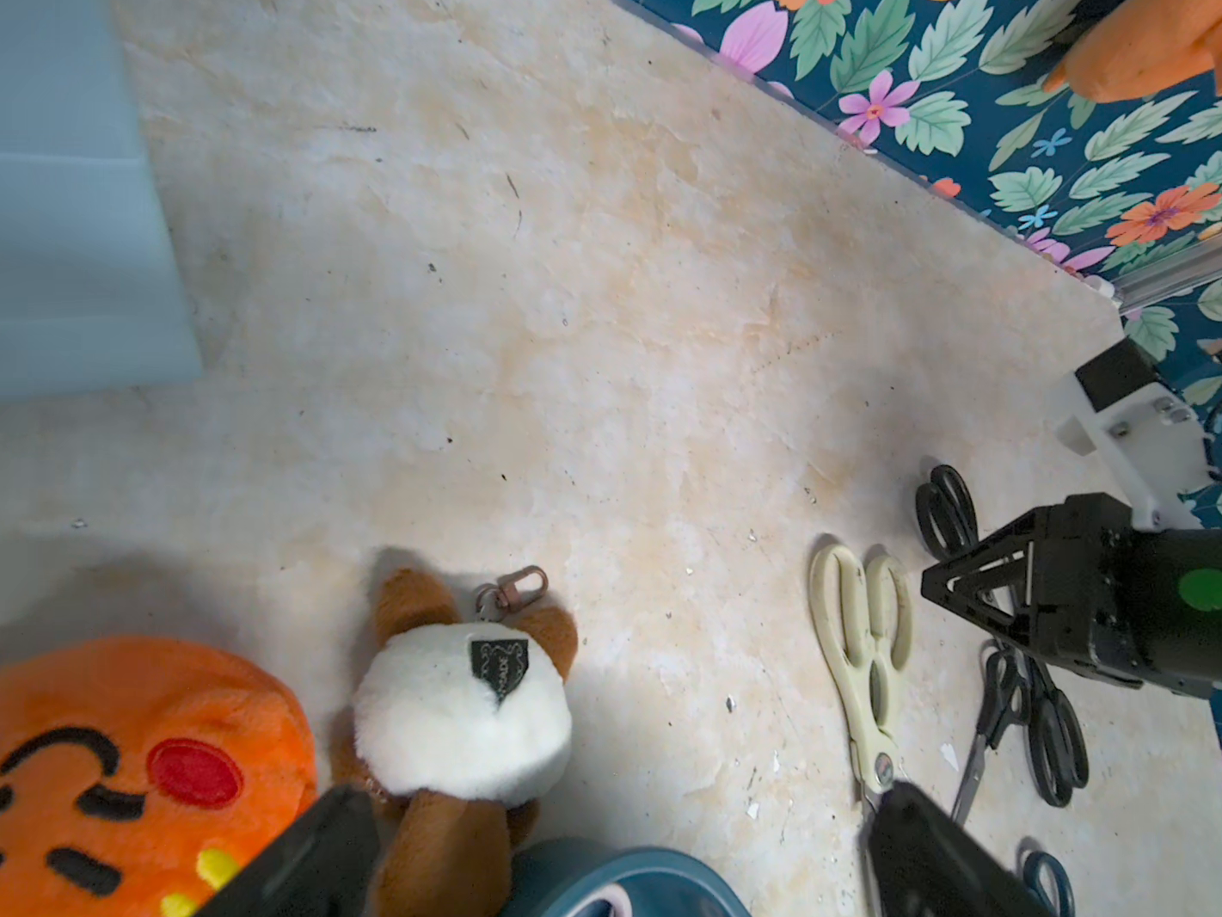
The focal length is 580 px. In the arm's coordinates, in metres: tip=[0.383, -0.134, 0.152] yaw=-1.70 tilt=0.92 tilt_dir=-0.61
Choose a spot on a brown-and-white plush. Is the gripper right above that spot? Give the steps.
Brown-and-white plush: pixel (451, 744)
Spot straight below the gripper: (468, 754)
Offset right in the image ~ -0.005 m
Offset up in the image ~ 0.003 m
Image right, in the arm's axes = (cos(yaw), sin(yaw)) = (cos(-1.70), sin(-1.70)) = (-0.129, -0.992)
Image up, in the arm's axes = (-sin(yaw), cos(yaw)) = (0.992, -0.129)
Move = offset right * image right + offset up * image up = -0.005 * (-0.129, -0.992) + 0.003 * (0.992, -0.129) = (0.004, 0.005) m
Target = tip + move = (0.383, -0.134) + (0.004, 0.005) = (0.387, -0.129) m
Distance to move = sqrt(0.004**2 + 0.005**2) = 0.006 m
Lined up (within 0.02 m)? 0.006 < 0.02, so yes
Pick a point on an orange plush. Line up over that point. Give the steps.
Orange plush: pixel (89, 787)
Spot straight below the gripper: (468, 754)
Offset right in the image ~ -0.084 m
Offset up in the image ~ 0.000 m
Image right, in the arm's axes = (cos(yaw), sin(yaw)) = (cos(-1.70), sin(-1.70)) = (-0.129, -0.992)
Image up, in the arm's axes = (-sin(yaw), cos(yaw)) = (0.992, -0.129)
Move = offset right * image right + offset up * image up = -0.084 * (-0.129, -0.992) + 0.000 * (0.992, -0.129) = (0.011, 0.083) m
Target = tip + move = (0.383, -0.134) + (0.011, 0.083) = (0.394, -0.051) m
Distance to move = sqrt(0.011**2 + 0.083**2) = 0.084 m
Lined up already (within 0.02 m)? 0.084 >= 0.02, so no
